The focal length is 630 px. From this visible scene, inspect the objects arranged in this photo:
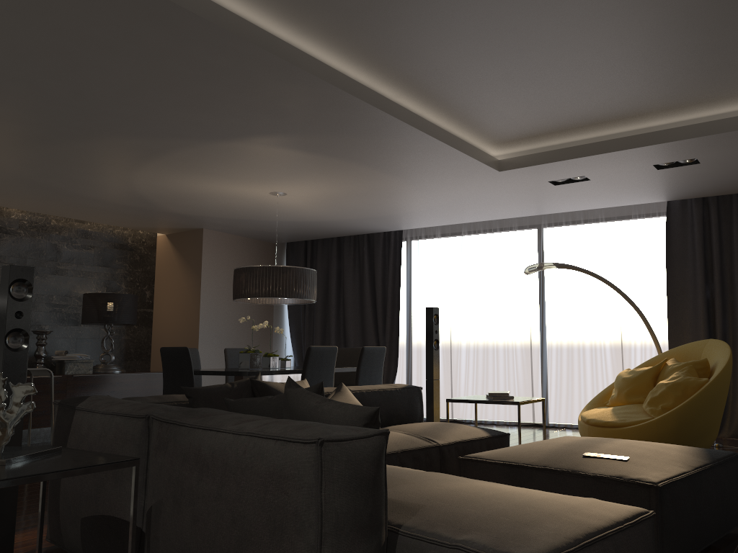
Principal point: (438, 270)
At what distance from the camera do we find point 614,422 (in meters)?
4.82

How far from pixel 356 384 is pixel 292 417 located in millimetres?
3560

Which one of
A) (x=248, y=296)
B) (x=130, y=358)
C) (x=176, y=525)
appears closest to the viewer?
(x=176, y=525)

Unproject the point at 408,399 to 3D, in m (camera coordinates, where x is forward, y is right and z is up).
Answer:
(4.56, -0.21, -0.93)

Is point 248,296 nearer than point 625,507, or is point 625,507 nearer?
point 625,507

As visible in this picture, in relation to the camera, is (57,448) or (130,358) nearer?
(57,448)

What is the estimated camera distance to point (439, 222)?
7.83 meters

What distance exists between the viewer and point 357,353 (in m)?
7.04

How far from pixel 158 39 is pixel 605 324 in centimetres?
568

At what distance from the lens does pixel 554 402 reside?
7.64 m

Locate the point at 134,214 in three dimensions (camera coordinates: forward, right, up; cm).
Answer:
(727, -349, 64)

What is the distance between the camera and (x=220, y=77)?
3.68 metres

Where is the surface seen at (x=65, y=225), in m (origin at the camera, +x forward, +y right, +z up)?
(7.61, -4.47, 0.54)

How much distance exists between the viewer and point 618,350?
7.34 meters

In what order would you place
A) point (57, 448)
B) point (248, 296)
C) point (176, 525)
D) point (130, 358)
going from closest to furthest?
point (176, 525), point (57, 448), point (248, 296), point (130, 358)

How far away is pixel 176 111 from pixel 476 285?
15.7 feet

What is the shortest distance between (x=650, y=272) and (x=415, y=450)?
15.5ft

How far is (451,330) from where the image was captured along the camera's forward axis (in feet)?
27.3

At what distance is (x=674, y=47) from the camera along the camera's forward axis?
3753mm

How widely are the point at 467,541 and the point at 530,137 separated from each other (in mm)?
4073

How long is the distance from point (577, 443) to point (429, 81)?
247 cm

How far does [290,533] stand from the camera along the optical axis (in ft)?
5.67

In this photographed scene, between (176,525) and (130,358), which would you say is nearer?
(176,525)
